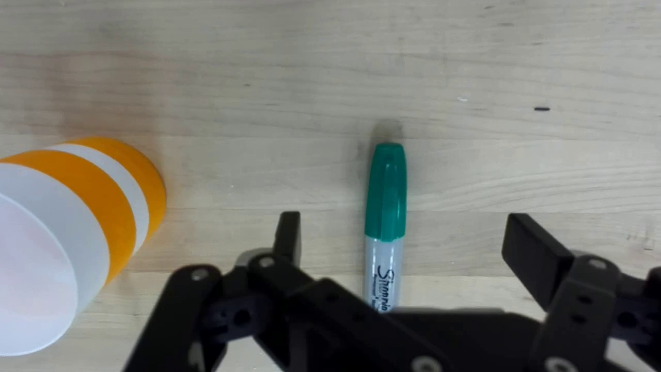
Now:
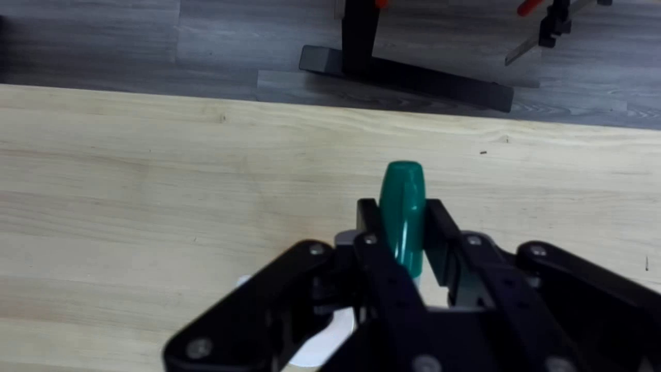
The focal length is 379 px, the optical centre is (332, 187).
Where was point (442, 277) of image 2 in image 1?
on the gripper
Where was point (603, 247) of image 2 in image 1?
[633, 78]
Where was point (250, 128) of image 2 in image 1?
out of view
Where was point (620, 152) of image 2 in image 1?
out of view
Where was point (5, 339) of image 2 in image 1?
out of view
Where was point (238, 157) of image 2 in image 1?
out of view
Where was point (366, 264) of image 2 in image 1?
on the gripper
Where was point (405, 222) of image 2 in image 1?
moved
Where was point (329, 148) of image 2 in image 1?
out of view
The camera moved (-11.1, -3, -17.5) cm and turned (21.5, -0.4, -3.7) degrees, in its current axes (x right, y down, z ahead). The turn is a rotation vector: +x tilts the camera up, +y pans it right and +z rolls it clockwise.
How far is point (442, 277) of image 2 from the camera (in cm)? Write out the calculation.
In image 1: it moves with the camera, so can't triangulate
Depth ~ 14.1 cm
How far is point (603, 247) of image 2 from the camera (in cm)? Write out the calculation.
In image 1: (633, 78)
Lens distortion: small
With the camera's turn undone = (633, 78) rotated by (-21.5, 0.4, 3.7) degrees = (631, 242)
Parallax in x = 631 - 603 = 28 px
Pixels from centre = 631 - 332 = 299 px
Depth = (focal length * move right - pixels from centre * move ahead) / parallax = (379 * (-11.1) - 299 * (-17.5)) / 28 = (-4206.9 - (-5232.5)) / 28 = 1025.6 / 28 = 36.6 cm
